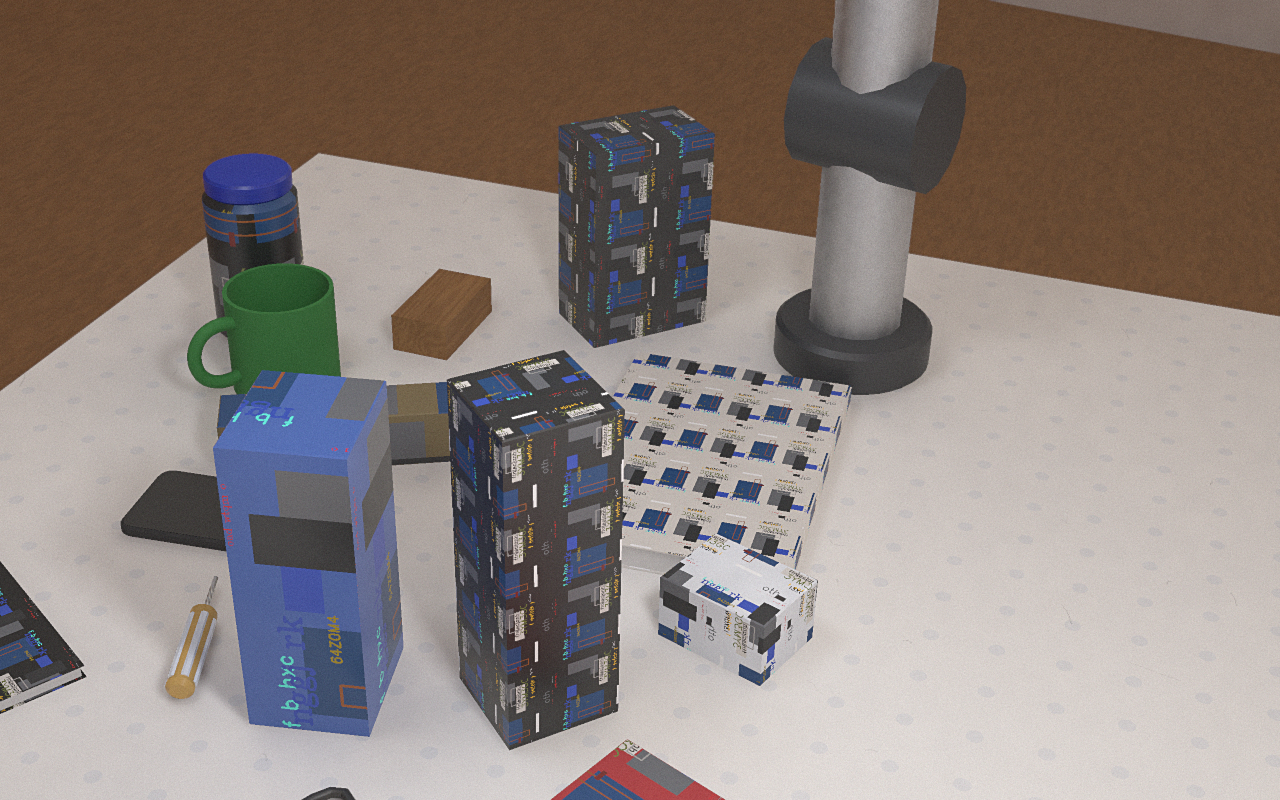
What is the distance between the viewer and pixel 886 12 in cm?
110.1

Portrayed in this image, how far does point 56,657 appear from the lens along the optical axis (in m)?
0.94

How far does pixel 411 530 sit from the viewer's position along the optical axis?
107.3 cm

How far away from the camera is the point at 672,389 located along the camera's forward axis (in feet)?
3.93

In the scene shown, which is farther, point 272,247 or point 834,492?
point 272,247

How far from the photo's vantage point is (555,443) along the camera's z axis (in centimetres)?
81.4

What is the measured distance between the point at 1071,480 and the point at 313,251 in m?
0.66

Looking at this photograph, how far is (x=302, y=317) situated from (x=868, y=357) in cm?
40.9

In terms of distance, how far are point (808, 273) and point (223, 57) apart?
257.7 centimetres

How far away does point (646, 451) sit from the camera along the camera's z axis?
112.7 cm

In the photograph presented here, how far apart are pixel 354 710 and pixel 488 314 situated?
0.49 m

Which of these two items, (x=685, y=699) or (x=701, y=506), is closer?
(x=685, y=699)

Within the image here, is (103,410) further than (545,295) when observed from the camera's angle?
No

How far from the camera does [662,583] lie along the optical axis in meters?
0.97

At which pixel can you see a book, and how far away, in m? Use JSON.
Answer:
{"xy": [722, 458], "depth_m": 1.122}

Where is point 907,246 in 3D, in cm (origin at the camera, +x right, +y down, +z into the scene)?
(19.6, -11.3, 121.3)

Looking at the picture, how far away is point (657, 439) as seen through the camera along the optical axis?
44.89 inches

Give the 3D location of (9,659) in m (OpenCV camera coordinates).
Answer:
(-0.359, 0.148, 0.943)

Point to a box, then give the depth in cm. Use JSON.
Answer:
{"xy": [312, 549], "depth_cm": 84.5}
